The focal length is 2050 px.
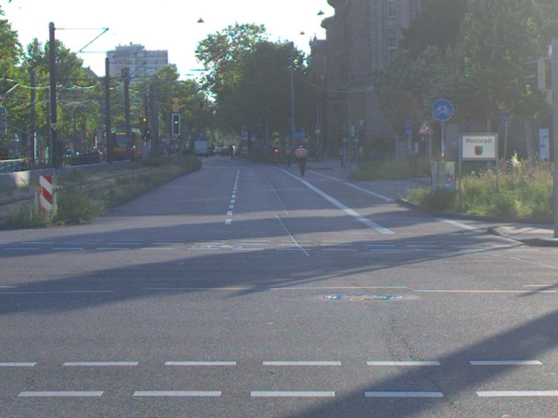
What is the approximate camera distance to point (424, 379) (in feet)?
44.5

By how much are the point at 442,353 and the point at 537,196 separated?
3638cm

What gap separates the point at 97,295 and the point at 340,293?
2.53 metres

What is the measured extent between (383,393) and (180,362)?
93.5 inches

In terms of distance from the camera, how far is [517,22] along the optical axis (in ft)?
207

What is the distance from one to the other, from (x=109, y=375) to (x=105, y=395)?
1.13m

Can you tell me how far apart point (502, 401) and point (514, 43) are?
52039 mm

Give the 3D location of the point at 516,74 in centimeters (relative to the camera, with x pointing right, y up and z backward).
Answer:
(740, 418, -6380)

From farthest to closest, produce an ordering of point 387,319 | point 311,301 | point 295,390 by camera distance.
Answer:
point 311,301, point 387,319, point 295,390

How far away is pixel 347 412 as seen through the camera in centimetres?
1202

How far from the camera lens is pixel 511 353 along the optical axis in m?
15.2

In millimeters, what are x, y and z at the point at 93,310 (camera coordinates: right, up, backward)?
(-1748, -946, -19302)

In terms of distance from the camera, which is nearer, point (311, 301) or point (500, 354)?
point (500, 354)

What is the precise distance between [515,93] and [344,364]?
5032 cm

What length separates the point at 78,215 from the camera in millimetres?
41450

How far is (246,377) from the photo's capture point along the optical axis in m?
13.8

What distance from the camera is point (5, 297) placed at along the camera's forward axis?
21.0 m

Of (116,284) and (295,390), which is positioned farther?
(116,284)

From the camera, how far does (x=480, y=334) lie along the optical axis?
54.8ft

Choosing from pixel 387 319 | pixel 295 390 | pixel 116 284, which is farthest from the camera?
pixel 116 284

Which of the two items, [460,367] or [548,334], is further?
[548,334]

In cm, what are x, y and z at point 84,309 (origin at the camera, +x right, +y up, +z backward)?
(-183, -94, -1932)

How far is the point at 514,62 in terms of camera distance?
6400cm
